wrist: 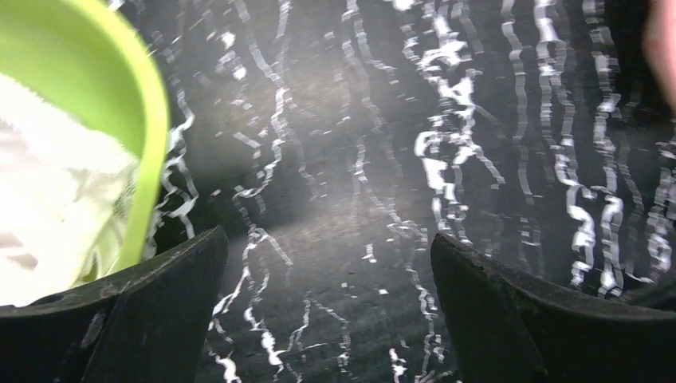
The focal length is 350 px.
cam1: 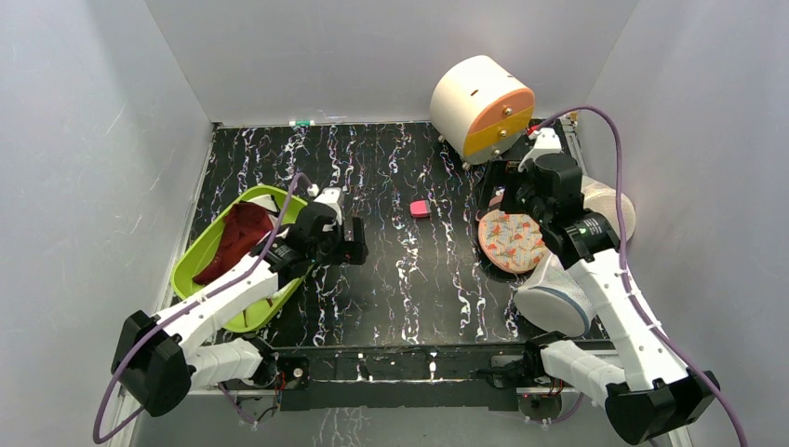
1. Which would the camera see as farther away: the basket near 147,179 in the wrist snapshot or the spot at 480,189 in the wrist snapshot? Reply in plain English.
The spot at 480,189 in the wrist snapshot.
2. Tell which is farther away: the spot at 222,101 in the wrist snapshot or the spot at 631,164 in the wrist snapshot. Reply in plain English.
The spot at 631,164 in the wrist snapshot lies farther out.
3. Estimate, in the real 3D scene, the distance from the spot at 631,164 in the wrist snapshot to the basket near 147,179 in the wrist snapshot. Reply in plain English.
The distance is about 42.5 cm.
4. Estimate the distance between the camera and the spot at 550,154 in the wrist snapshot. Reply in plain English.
It's roughly 31.0 cm from the lens.
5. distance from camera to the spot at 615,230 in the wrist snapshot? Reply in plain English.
The camera is 34.3 cm from the spot at 615,230 in the wrist snapshot.
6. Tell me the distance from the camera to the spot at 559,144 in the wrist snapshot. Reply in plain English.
31.1 cm from the camera.
